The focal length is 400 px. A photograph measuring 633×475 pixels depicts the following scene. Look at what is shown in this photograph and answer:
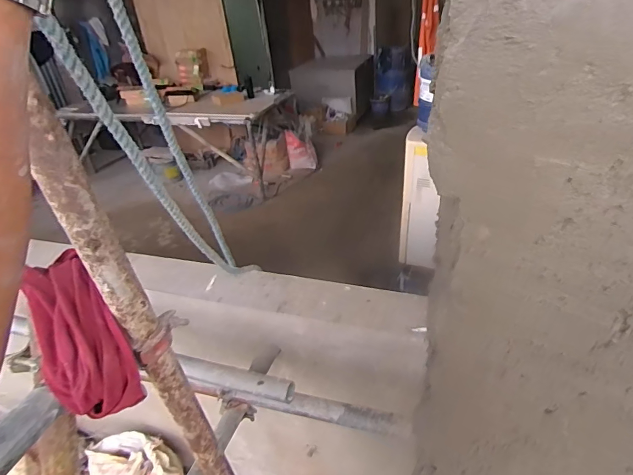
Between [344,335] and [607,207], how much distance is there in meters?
0.837

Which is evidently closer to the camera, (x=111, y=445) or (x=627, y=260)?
(x=627, y=260)

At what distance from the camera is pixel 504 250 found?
0.272 meters

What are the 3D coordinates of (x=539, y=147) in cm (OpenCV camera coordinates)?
(13.7, -5.5, 22.9)

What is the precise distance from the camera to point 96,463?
1598mm

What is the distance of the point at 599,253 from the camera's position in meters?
0.248

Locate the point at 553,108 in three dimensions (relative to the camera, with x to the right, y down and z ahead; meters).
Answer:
(0.137, -0.075, 0.216)

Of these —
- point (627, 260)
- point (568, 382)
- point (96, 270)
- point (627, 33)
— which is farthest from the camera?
point (96, 270)

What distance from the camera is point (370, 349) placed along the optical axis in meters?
1.026

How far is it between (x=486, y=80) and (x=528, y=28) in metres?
0.033

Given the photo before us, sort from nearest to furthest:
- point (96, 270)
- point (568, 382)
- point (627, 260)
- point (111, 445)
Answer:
1. point (627, 260)
2. point (568, 382)
3. point (96, 270)
4. point (111, 445)

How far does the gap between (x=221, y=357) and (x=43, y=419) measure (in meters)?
0.748

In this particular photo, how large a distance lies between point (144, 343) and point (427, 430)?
15.92 inches

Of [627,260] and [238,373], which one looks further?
[238,373]

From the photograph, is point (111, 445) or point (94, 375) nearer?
point (94, 375)

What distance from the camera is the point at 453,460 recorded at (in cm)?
41.7

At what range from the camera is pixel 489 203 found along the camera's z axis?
0.857 feet

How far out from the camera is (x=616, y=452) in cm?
33.0

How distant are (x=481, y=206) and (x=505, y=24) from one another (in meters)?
0.112

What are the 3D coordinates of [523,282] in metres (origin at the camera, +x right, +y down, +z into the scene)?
(0.153, 0.033, 0.277)

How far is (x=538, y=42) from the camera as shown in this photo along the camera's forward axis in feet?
0.670

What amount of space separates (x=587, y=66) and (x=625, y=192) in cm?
8.0

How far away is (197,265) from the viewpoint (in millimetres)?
1320
